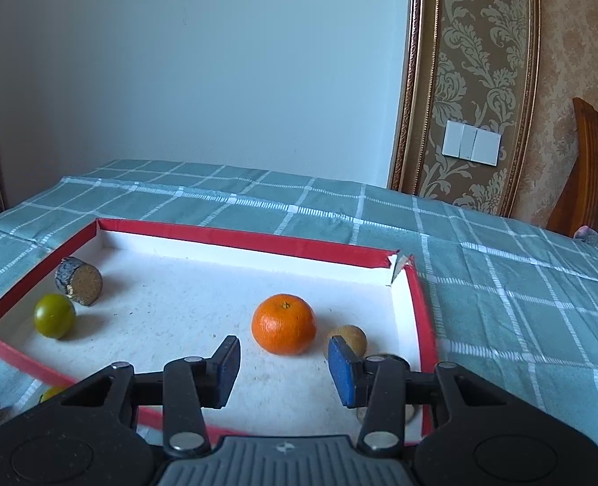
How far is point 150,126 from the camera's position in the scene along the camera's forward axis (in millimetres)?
784

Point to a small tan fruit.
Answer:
(350, 340)

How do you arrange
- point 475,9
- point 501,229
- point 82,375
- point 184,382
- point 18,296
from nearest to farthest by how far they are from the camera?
point 184,382, point 82,375, point 18,296, point 501,229, point 475,9

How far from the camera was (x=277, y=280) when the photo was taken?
0.976 ft

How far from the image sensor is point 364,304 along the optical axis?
27.9 cm

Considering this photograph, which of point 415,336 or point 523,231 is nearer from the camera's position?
point 415,336

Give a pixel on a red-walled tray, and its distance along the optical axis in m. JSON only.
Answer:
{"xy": [217, 236], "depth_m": 0.311}

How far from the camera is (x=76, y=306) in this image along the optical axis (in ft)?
0.770

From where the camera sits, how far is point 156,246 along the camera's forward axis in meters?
0.317

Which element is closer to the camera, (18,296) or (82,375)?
(82,375)

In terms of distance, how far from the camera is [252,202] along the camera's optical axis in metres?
0.476

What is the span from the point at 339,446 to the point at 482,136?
0.887m

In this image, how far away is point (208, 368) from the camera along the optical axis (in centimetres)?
9.3

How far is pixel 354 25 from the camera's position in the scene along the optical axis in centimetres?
68.1

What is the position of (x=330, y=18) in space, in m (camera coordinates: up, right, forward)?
(0.549, 0.081, 0.673)

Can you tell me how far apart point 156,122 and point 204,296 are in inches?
27.45

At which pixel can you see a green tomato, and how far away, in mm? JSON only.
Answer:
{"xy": [54, 316], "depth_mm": 188}

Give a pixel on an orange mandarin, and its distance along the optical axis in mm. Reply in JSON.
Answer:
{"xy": [284, 324], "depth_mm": 208}

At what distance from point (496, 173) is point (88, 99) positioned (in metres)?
1.149

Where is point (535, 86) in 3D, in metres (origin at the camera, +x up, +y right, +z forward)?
(0.446, 0.657, 0.669)

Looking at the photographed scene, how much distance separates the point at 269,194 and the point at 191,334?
321 millimetres
